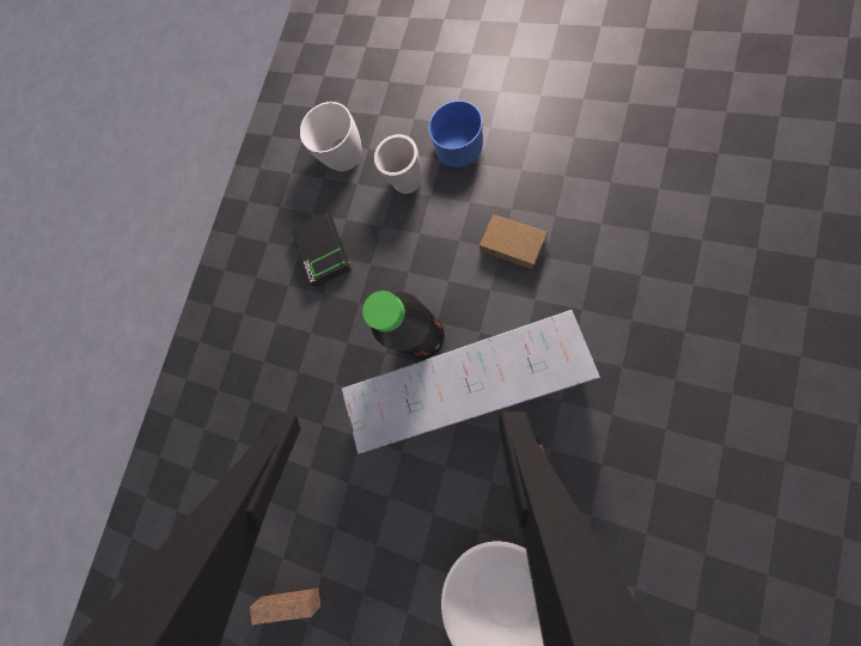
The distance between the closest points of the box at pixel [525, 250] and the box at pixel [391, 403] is 7 centimetres.
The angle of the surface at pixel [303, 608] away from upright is 89°.
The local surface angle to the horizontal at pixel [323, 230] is 0°.
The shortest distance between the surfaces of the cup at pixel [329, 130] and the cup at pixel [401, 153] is 4 centimetres.
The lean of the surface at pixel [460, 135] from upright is 90°.
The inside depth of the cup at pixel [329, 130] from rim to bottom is 5 centimetres.
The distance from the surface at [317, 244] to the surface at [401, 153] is 15 centimetres.
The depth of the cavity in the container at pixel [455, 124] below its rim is 3 centimetres.
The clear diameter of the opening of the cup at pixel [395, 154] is 4 centimetres.
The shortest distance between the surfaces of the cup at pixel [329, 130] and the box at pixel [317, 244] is 6 centimetres.
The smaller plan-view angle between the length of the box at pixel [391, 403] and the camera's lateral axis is 18°.
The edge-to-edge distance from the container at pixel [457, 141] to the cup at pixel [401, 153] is 2 centimetres.
